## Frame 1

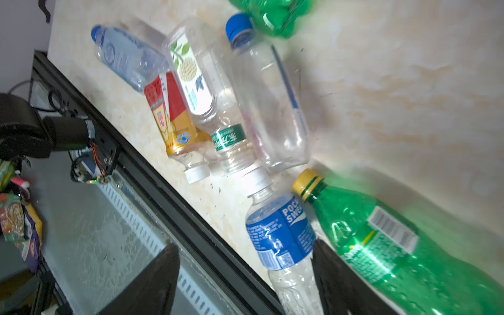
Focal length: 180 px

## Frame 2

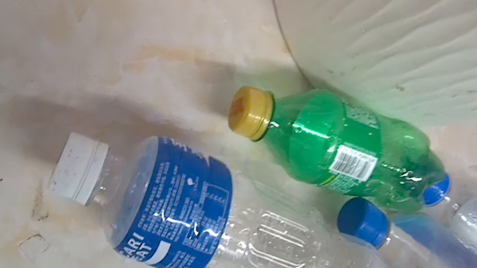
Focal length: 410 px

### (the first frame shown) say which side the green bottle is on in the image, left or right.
right

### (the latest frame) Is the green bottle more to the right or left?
right

